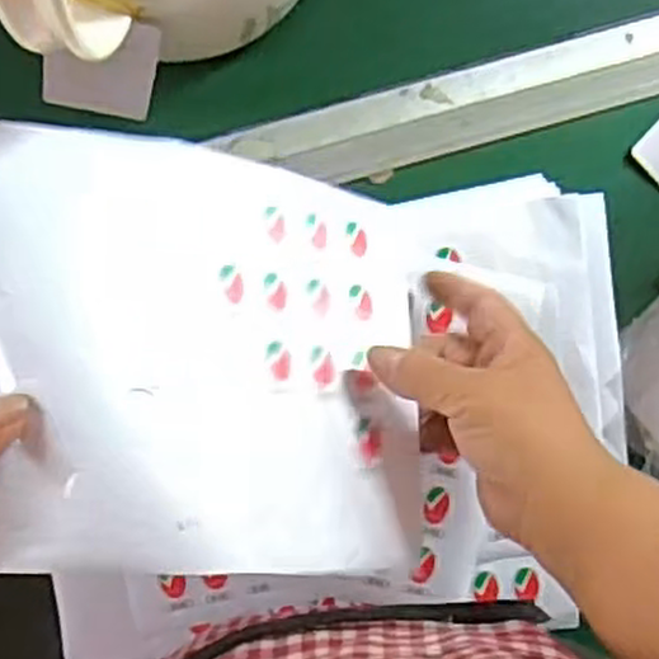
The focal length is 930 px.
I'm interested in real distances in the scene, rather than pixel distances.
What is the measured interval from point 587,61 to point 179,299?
254mm

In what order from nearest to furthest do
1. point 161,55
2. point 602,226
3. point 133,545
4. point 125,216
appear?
1. point 133,545
2. point 125,216
3. point 161,55
4. point 602,226

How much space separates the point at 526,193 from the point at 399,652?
0.820 feet

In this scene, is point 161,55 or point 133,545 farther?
point 161,55

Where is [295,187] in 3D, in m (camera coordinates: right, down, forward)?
(-0.016, -0.068, 0.451)

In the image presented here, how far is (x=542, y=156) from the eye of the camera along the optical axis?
0.50 metres

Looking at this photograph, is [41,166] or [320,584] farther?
[320,584]

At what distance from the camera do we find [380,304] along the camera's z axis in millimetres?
454

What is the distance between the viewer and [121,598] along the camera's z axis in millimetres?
493

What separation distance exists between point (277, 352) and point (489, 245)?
141 mm

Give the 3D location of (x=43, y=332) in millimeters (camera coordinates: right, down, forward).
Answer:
(-114, 1, 375)

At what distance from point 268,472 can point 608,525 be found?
0.14m

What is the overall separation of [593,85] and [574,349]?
0.457 feet

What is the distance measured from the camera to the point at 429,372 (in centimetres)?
40.0

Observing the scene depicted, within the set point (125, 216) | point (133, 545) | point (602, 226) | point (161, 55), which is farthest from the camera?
point (602, 226)

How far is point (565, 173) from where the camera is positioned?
49.8 centimetres

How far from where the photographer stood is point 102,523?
0.36 metres

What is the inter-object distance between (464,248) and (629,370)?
0.11 meters

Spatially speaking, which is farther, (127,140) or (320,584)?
(320,584)

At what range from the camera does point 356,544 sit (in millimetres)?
406

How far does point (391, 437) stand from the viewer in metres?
0.43

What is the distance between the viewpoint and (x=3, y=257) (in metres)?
0.38

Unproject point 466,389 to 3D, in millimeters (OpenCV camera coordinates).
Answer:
(58, 25, 394)
